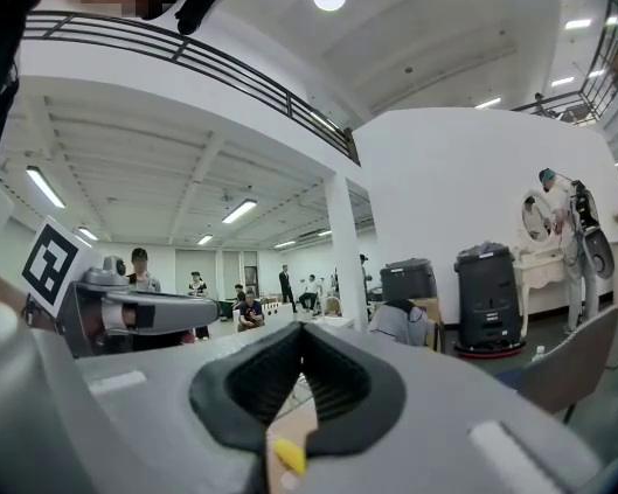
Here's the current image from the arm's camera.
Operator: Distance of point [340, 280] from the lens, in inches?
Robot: roughly 82.1 inches
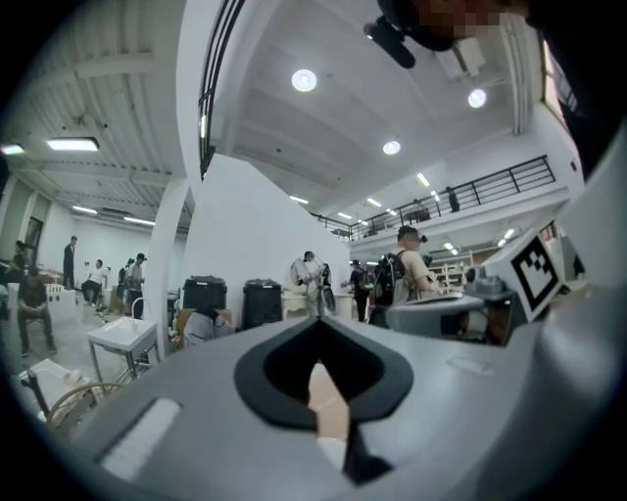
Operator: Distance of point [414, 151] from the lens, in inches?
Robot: roughly 173.5 inches
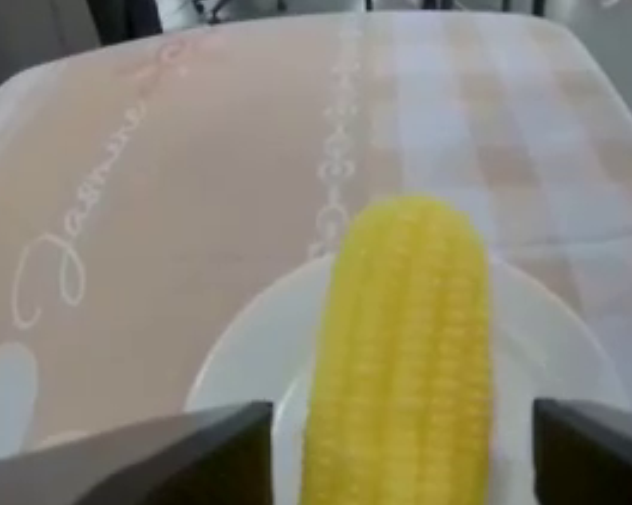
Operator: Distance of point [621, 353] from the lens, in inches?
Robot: roughly 4.4 inches
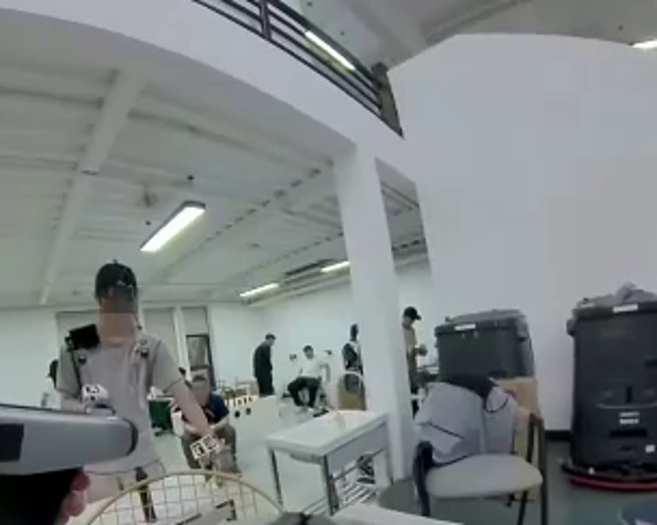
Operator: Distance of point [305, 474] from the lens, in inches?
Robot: roughly 94.5 inches
